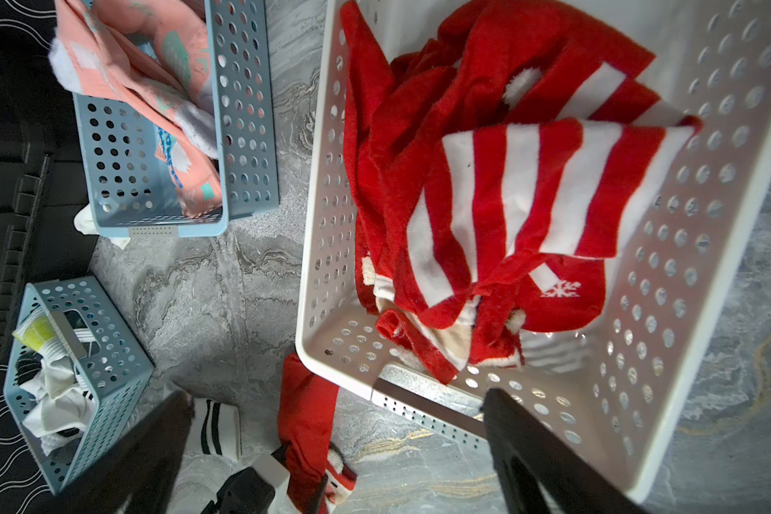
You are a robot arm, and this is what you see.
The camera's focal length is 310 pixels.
Operator: Should the camera pan left to bring the back blue basket @ column 132, row 196 to the centre of the shot?
Robot: Yes.
Operator: Suppose the image were accidentally flipped top-to-bottom. On which side of centre would the white basket @ column 623, row 400 then be, left or right?
Robot: Right.
